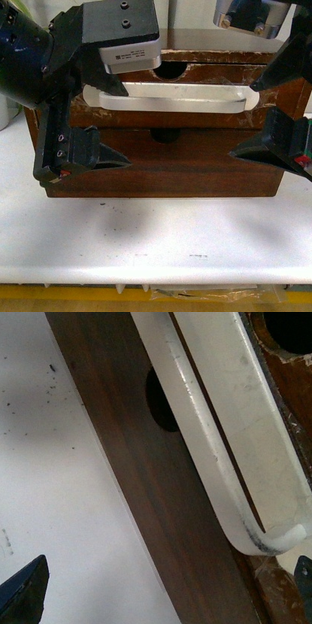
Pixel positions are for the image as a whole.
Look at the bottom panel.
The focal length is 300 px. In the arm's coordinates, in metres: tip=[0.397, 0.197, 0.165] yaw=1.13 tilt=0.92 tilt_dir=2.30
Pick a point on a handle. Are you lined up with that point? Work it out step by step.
Handle: at (201, 440)
Going straight down, the gripper lands at: (54, 575)
Error right in the image ≈ 0.014 m
Error up in the image ≈ 0.046 m
Image right, in the arm's axes = (cos(yaw), sin(yaw)) = (cos(1.13), sin(1.13)) = (0.427, 0.904)
Image up, in the arm's axes = (-sin(yaw), cos(yaw)) = (-0.904, 0.427)
Move = error right × image right + error up × image up = 0.014 × (0.427, 0.904) + 0.046 × (-0.904, 0.427) = (-0.036, 0.032) m
Target = tip + move = (0.397, 0.197) + (-0.036, 0.032) = (0.361, 0.229) m
Length of the move = √((-0.036)² + 0.032²) = 0.048 m
Lined up (within 0.02 m)? 0.048 ≥ 0.02, so no
